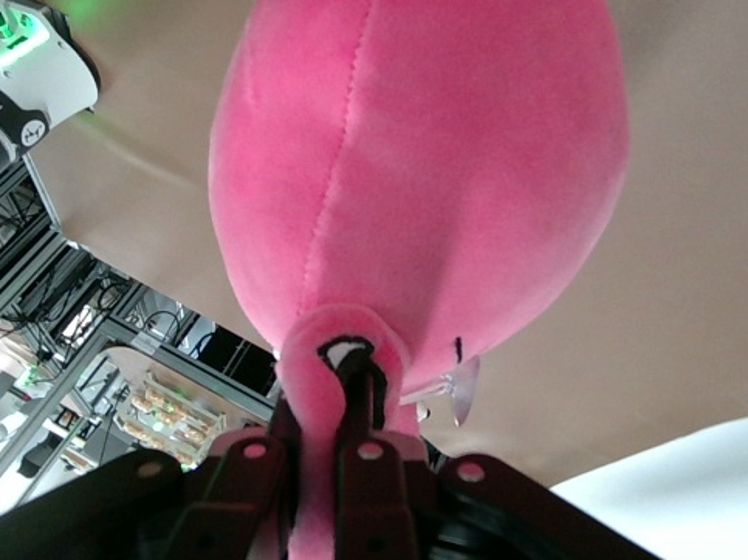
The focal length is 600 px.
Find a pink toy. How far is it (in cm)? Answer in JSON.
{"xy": [417, 157], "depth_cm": 15.8}
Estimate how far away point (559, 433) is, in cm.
103.1
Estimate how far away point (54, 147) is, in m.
1.079
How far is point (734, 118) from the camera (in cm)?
44.9
